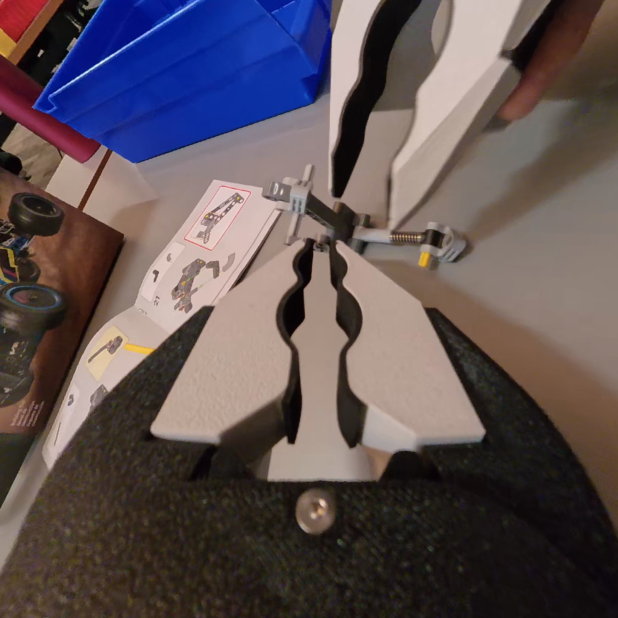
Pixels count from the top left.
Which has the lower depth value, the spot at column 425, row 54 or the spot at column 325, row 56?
The spot at column 425, row 54.
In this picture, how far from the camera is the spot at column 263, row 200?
26.0 cm.
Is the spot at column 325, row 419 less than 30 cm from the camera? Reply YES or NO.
YES.
